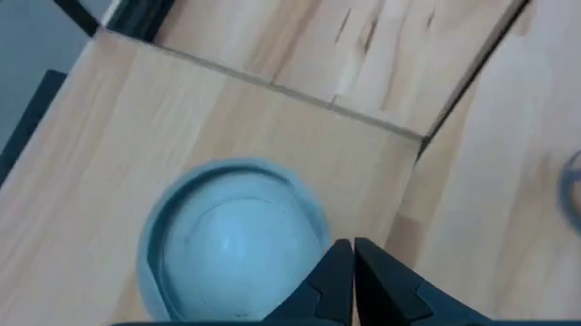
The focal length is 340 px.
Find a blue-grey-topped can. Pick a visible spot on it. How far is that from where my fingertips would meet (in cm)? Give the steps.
Where the fingertips would meet: at (351, 254), depth ≈ 11.0 cm
Blue-grey-topped can: at (235, 239), depth ≈ 11.2 cm
Forward = object depth - fingertip depth = 11.2 - 11.0 = 0.2 cm
Right of the fingertips ≈ -3.8 cm
Down from the fingertips ≈ -0.4 cm
Total distance = √(forward² + right² + down²) = √(0.2² + (-3.8)² + (-0.4)²) = 3.8 cm
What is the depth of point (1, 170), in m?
0.530
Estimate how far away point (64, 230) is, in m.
0.175
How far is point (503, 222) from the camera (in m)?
0.208
